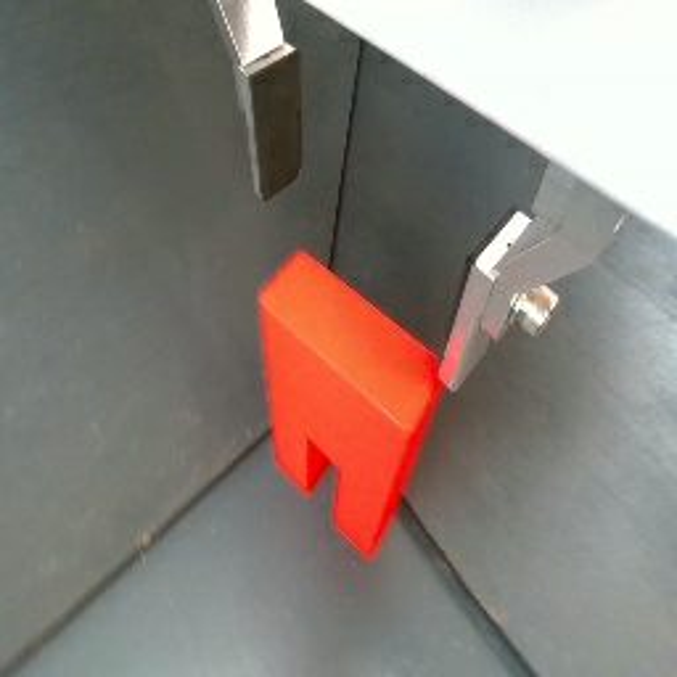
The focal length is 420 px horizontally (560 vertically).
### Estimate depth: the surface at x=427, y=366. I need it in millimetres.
134 mm

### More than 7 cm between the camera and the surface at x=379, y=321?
Yes

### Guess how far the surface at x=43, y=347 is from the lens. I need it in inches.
6.6 in

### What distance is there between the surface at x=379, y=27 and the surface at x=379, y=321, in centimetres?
7.2 cm

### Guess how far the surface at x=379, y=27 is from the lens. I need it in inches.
3.3 in

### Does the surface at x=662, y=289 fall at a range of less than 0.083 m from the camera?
No

